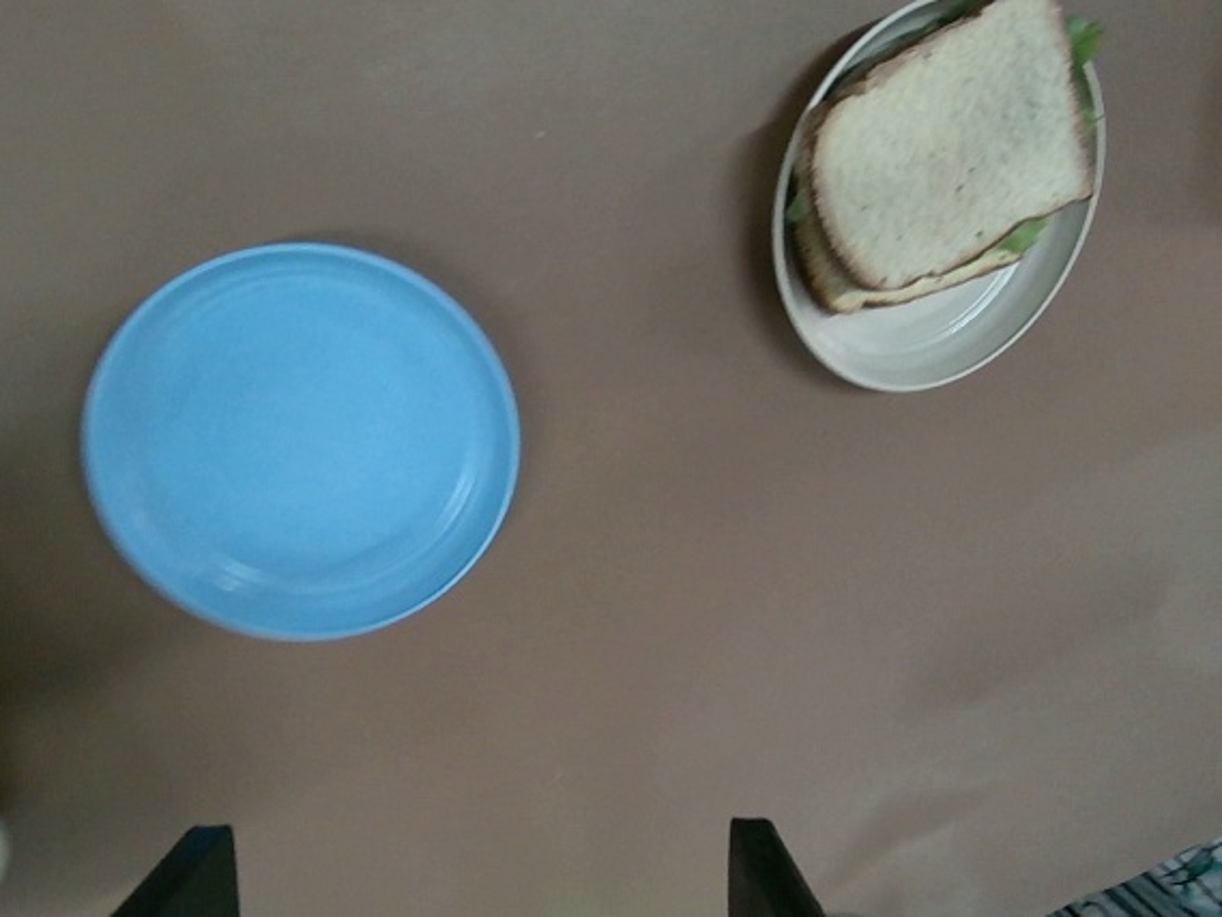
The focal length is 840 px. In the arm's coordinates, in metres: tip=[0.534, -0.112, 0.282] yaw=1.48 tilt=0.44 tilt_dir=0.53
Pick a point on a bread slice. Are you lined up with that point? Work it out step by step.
Bread slice: pixel (952, 144)
Going straight down, the gripper lands at: (368, 417)
Error right in the image ~ 0.289 m
Error up in the image ~ 0.120 m
Image right, in the arm's axes = (cos(yaw), sin(yaw)) = (cos(1.48), sin(1.48)) = (0.091, 0.996)
Image up, in the arm's axes = (-sin(yaw), cos(yaw)) = (-0.996, 0.091)
Move = error right * image right + error up * image up = 0.289 * (0.091, 0.996) + 0.120 * (-0.996, 0.091) = (-0.093, 0.299) m
New position = tip + move = (0.534, -0.112) + (-0.093, 0.299) = (0.441, 0.187) m
Distance to move = sqrt((-0.093)**2 + 0.299**2) = 0.313 m
Lined up (within 0.02 m)? 0.313 >= 0.02, so no
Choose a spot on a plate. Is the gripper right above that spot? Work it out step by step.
Plate: pixel (303, 430)
Going straight down, the gripper lands at: (368, 417)
Error right in the image ~ -0.032 m
Error up in the image ~ -0.004 m
Image right, in the arm's axes = (cos(yaw), sin(yaw)) = (cos(1.48), sin(1.48)) = (0.091, 0.996)
Image up, in the arm's axes = (-sin(yaw), cos(yaw)) = (-0.996, 0.091)
Move = error right * image right + error up * image up = -0.032 * (0.091, 0.996) + (-0.004) * (-0.996, 0.091) = (0.001, -0.032) m
New position = tip + move = (0.534, -0.112) + (0.001, -0.032) = (0.535, -0.144) m
Distance to move = sqrt(0.001**2 + (-0.032)**2) = 0.032 m
Lined up (within 0.02 m)? 0.032 >= 0.02, so no
